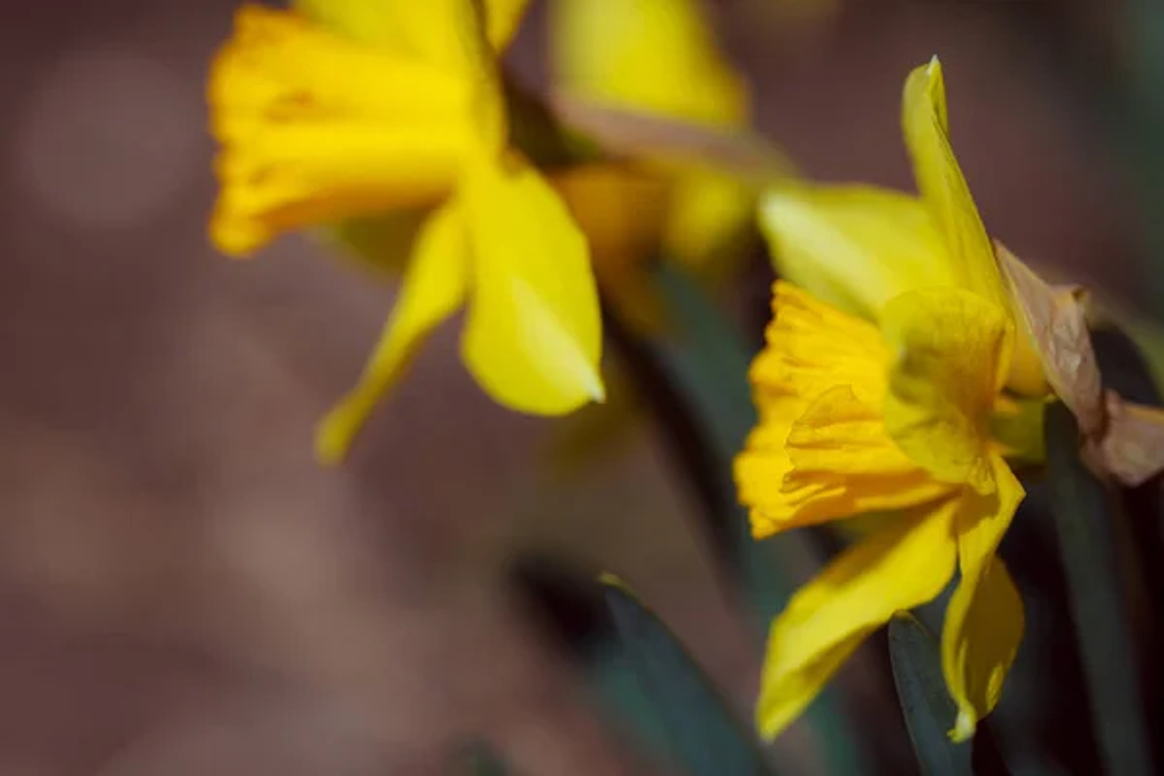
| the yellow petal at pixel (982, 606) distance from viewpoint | 0.238m |
